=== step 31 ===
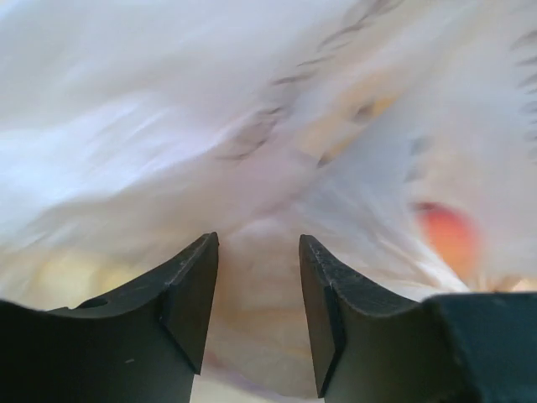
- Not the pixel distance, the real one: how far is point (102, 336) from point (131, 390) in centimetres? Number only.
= 2.3
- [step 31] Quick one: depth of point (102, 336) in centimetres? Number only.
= 5.1
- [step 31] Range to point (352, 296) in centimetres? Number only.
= 7.9
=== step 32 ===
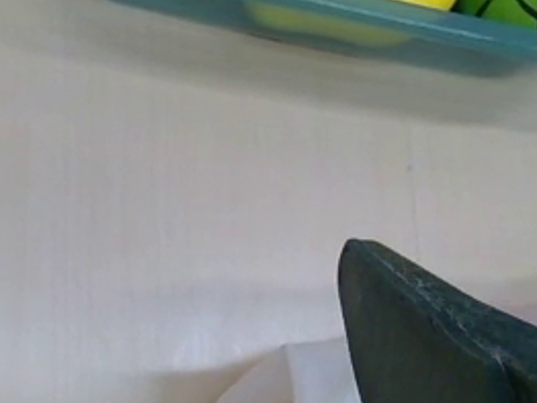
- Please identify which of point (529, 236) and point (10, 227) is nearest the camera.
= point (10, 227)
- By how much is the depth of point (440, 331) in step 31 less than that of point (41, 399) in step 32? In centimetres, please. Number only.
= 29.6
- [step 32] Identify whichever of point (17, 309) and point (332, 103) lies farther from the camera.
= point (332, 103)
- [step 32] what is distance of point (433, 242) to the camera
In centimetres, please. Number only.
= 43.0
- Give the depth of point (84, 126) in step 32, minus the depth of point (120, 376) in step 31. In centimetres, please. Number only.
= 30.9
